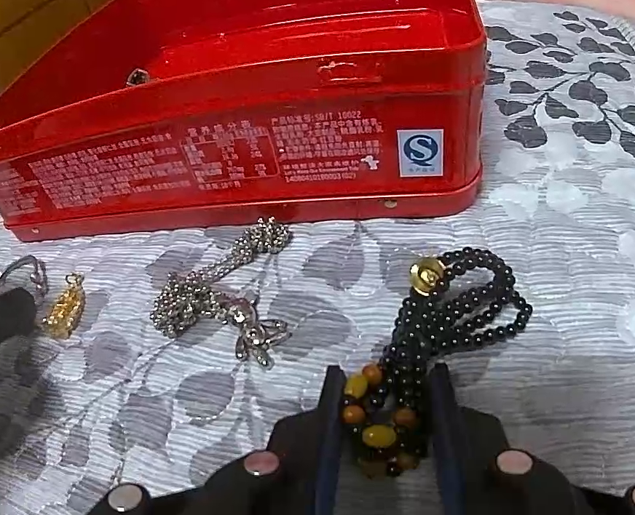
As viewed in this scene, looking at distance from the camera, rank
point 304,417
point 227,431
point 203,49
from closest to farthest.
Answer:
point 304,417 → point 227,431 → point 203,49

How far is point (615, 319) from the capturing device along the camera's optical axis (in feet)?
0.395

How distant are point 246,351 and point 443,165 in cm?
9.0

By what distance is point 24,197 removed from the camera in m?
0.183

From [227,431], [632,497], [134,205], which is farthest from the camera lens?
[134,205]

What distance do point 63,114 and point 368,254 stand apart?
12.8cm

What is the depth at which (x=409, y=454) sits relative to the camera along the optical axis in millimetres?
106

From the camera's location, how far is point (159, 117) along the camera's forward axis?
143 mm

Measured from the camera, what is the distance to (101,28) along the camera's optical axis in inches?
10.81

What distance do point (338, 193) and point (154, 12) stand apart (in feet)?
0.938

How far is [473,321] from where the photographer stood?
126 mm

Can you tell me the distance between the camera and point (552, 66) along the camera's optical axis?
22.3 centimetres

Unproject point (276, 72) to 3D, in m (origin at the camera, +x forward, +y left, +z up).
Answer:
(0.126, 0.014, 0.055)

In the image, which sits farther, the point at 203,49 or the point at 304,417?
the point at 203,49

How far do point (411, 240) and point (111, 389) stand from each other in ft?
0.399

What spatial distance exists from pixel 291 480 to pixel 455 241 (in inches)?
4.28

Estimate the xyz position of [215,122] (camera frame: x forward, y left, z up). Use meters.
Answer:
(0.142, 0.035, 0.045)

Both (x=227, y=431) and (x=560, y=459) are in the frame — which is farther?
(x=227, y=431)

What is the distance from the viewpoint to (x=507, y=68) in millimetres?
227

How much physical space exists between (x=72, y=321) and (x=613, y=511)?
188mm

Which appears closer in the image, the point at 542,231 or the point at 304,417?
the point at 304,417

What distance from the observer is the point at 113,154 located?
0.157m

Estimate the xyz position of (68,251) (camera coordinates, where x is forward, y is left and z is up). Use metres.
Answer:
(0.197, 0.124, 0.004)
